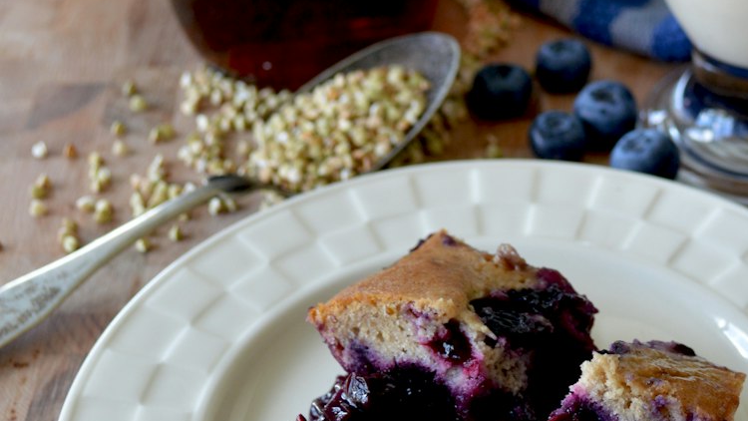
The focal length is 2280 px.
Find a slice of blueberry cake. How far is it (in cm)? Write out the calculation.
Position in the image: (462, 322)
Endpoints: (312, 310), (591, 337)
Size in pixels = sqrt((591 - 312)**2 + (337 - 310)**2) = 280 px
Actual size ~ 5.7 cm
Depth = focal length * actual size / size in pixels = 2280 * 5.7 / 280 = 46.4 cm
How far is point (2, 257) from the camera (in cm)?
55.3
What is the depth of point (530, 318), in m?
0.47
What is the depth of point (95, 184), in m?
0.58
